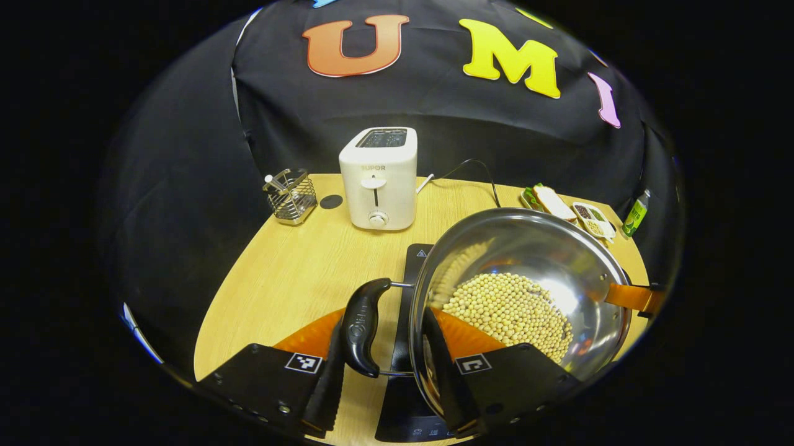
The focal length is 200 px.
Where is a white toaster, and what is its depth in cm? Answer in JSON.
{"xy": [379, 153], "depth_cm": 25.7}
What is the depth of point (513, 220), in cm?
19.5
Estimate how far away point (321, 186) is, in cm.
47.3
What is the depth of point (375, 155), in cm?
25.5
